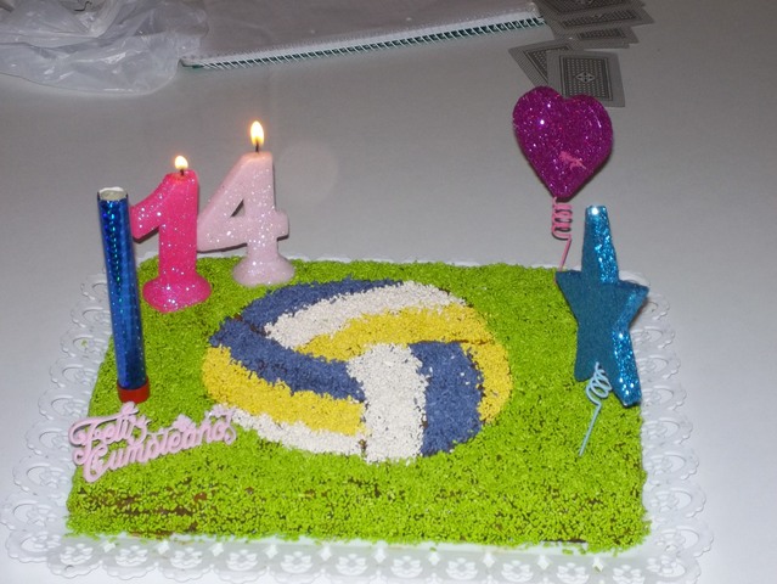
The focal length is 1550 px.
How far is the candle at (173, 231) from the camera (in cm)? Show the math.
Edges: (175, 158), (192, 305)
True span ≈ 9.6 cm
Span in pixels = sqrt((192 - 175)^2 + (305 - 158)^2) = 148 px
Depth = focal length * true span / span in pixels = 1550 * 9.6 / 148 = 100.5 cm
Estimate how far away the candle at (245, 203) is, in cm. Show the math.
Edges: (253, 121), (270, 285)
True span ≈ 10.8 cm
Span in pixels = sqrt((270 - 253)^2 + (285 - 121)^2) = 165 px
Depth = focal length * true span / span in pixels = 1550 * 10.8 / 165 = 101.5 cm
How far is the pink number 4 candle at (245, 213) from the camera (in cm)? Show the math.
Edges: (253, 121), (270, 285)
True span ≈ 10.8 cm
Span in pixels = sqrt((270 - 253)^2 + (285 - 121)^2) = 165 px
Depth = focal length * true span / span in pixels = 1550 * 10.8 / 165 = 101.5 cm
